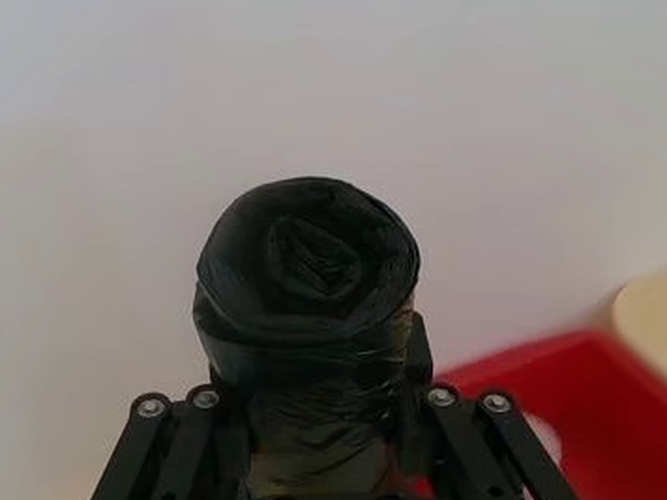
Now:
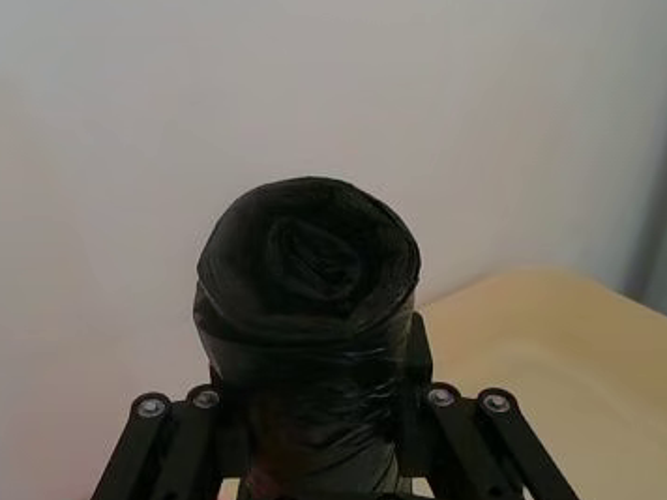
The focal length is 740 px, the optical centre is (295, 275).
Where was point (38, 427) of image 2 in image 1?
[473, 271]
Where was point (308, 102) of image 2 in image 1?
out of view
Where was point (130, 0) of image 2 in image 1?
out of view
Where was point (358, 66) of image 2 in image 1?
out of view
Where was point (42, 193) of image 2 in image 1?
[497, 58]
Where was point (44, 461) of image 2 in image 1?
[473, 303]
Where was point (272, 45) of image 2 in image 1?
out of view
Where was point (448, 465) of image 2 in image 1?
on the gripper
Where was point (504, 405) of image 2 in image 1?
on the gripper
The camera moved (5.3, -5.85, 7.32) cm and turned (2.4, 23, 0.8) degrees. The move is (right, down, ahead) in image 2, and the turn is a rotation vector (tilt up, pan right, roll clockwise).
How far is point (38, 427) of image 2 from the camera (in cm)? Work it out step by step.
Match in image 1: (473, 271)
Lens distortion: small
With the camera's turn undone = (473, 271) rotated by (-2.4, -23, -0.8) degrees = (172, 302)
Shift in x = 172 - 38 = 134 px
Pixels from centre = 172 - 295 = -123 px
Depth = (focal length * move right - pixels from centre * move ahead) / shift = (740 * 5.3 - (-123) * 7.32) / 134 = (3922 - (-900.36)) / 134 = 4822.36 / 134 = 36.0 cm
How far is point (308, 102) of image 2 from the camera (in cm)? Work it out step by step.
Match in image 1: out of view, so can't triangulate
Depth ≈ 38.9 cm
